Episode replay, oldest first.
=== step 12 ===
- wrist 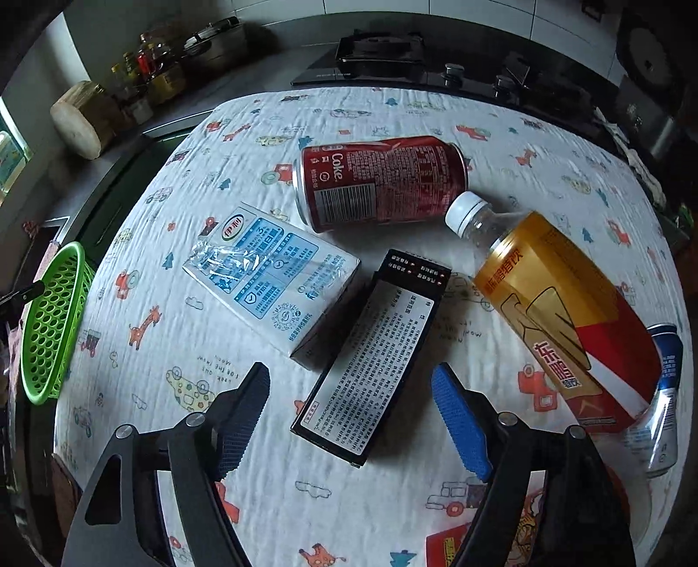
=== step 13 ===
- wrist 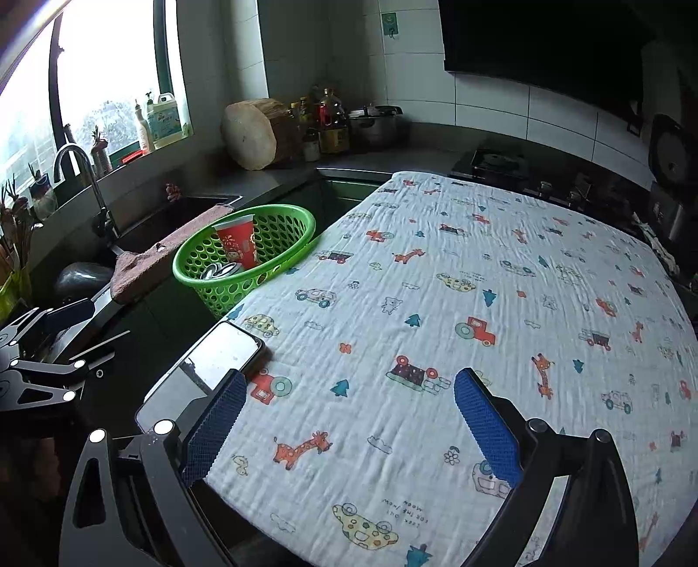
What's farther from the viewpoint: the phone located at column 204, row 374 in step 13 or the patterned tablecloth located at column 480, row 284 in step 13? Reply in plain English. When the phone located at column 204, row 374 in step 13 and the patterned tablecloth located at column 480, row 284 in step 13 are compared by camera distance, the farther is the patterned tablecloth.
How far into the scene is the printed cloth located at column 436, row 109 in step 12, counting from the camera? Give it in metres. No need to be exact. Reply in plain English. The image puts the printed cloth located at column 436, row 109 in step 12 at a depth of 0.28 m.
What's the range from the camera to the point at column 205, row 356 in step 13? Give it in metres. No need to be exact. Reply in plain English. The point at column 205, row 356 in step 13 appears at a camera distance of 0.25 m.
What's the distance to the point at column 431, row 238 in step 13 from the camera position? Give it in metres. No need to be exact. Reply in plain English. The point at column 431, row 238 in step 13 has a depth from the camera of 0.40 m.
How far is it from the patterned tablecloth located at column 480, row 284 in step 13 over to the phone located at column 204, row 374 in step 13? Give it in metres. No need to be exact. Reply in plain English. Going straight from the patterned tablecloth located at column 480, row 284 in step 13 to the phone located at column 204, row 374 in step 13 covers 0.33 m.
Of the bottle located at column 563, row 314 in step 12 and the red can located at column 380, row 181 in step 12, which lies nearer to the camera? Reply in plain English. Of the bottle located at column 563, row 314 in step 12 and the red can located at column 380, row 181 in step 12, the camera is closer to the bottle.
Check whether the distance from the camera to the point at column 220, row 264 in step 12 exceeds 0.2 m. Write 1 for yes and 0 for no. 0
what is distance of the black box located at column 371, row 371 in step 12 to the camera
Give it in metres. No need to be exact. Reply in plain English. The estimated depth of the black box located at column 371, row 371 in step 12 from the camera is 0.14 m.
